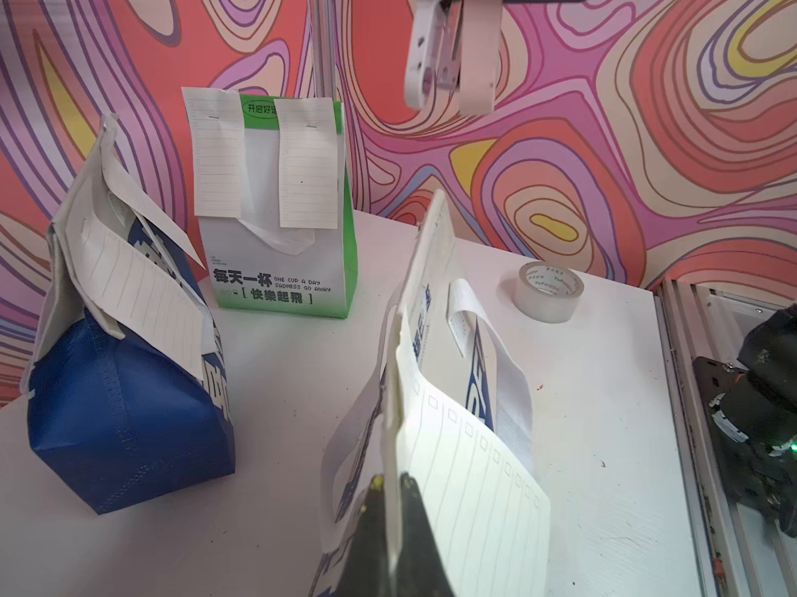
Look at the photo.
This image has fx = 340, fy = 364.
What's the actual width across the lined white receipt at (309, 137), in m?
0.07 m
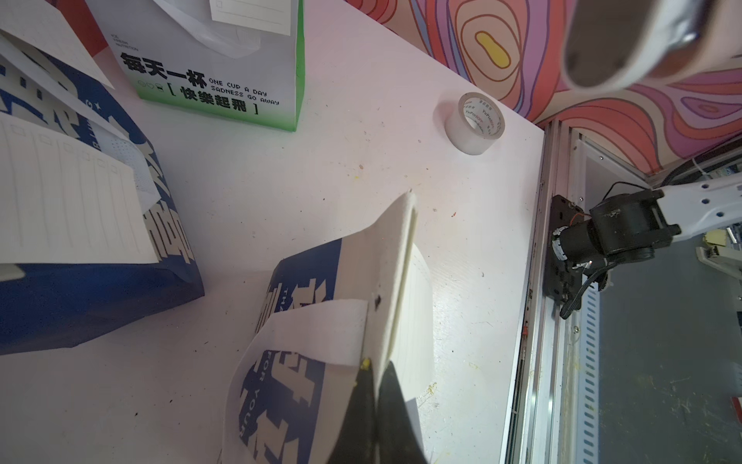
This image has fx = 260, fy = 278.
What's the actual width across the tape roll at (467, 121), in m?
0.11 m
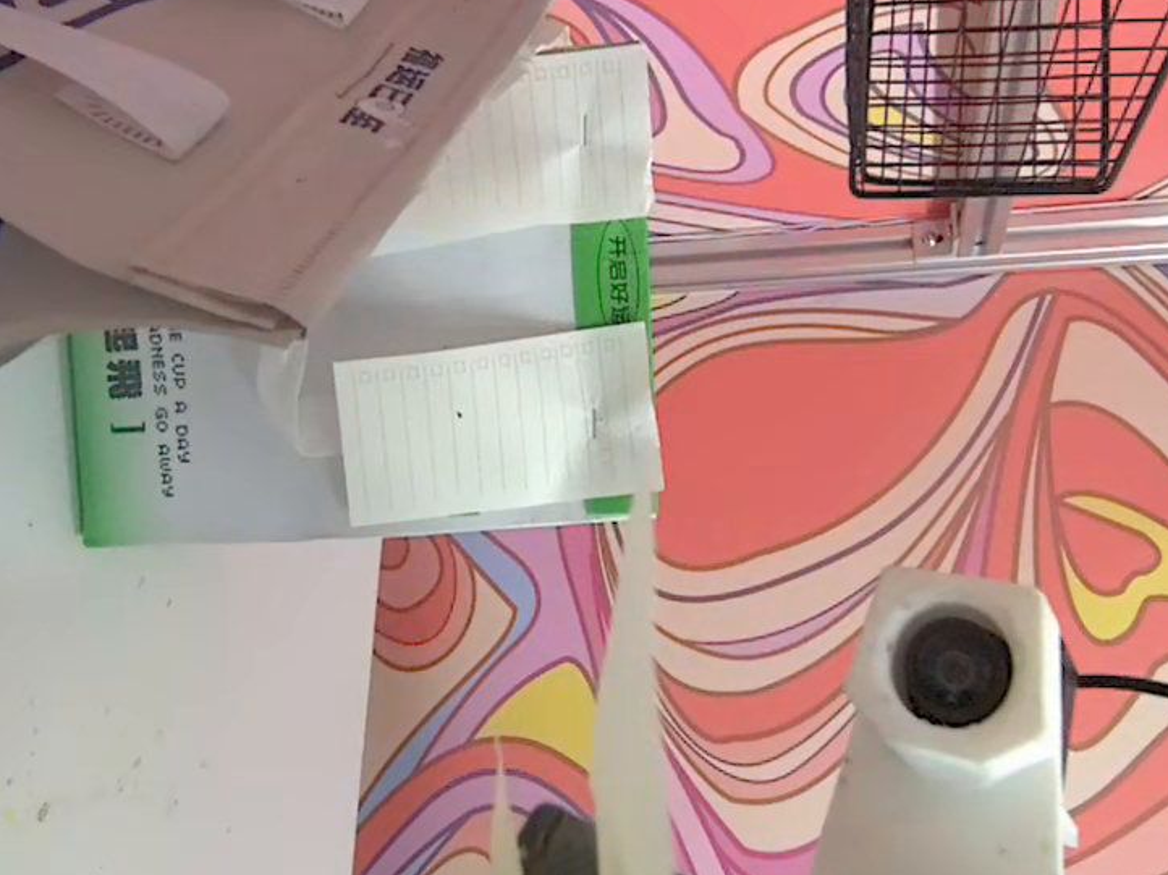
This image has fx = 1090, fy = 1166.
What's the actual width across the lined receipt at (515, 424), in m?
0.07 m
